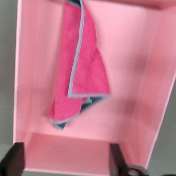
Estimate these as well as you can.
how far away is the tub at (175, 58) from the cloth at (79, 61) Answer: 16.1 cm
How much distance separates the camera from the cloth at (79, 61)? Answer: 36.4 cm
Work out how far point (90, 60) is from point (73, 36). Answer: 5.3 cm
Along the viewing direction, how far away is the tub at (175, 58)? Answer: 31.1 cm
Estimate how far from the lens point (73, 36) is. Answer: 35.5 cm
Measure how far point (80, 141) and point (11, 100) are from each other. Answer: 17.5 cm
